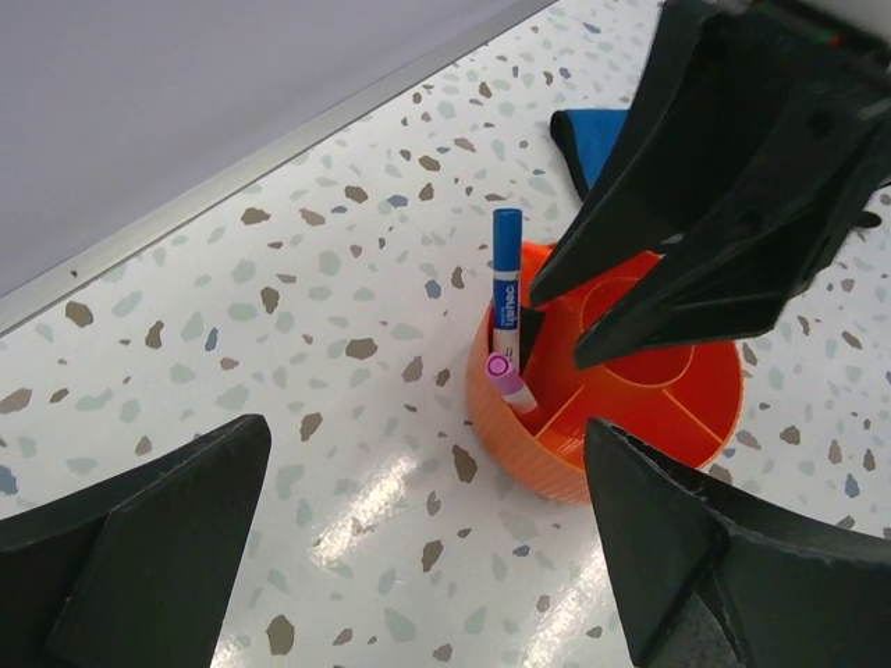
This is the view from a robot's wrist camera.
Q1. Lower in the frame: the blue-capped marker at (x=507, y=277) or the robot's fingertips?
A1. the robot's fingertips

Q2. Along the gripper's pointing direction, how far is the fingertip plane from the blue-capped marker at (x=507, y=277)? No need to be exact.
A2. 13 centimeters

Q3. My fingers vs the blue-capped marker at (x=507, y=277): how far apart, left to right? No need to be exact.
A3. right: 4 centimeters

